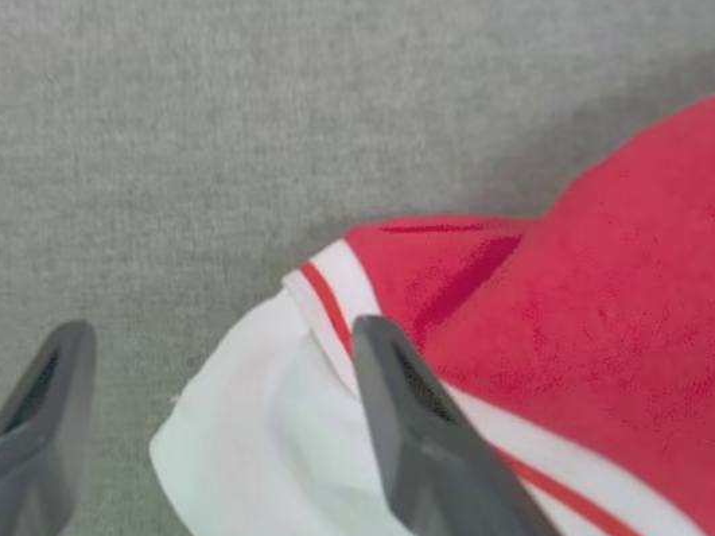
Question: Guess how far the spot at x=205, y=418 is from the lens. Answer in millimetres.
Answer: 141 mm

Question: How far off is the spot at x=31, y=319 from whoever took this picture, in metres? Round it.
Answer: 0.16 m

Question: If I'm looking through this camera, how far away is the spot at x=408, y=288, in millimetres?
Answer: 150 mm

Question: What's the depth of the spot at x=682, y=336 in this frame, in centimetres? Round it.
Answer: 13 cm

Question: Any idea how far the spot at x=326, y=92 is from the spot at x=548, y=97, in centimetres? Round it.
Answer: 6 cm

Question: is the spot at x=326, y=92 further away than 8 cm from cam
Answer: Yes

